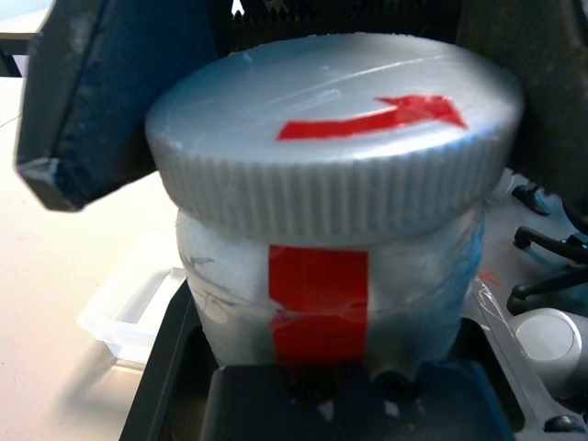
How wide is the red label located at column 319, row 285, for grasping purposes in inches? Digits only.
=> 0.5
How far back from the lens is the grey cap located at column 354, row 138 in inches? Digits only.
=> 1.9
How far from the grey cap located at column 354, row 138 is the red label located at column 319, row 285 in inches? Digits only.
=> 0.9
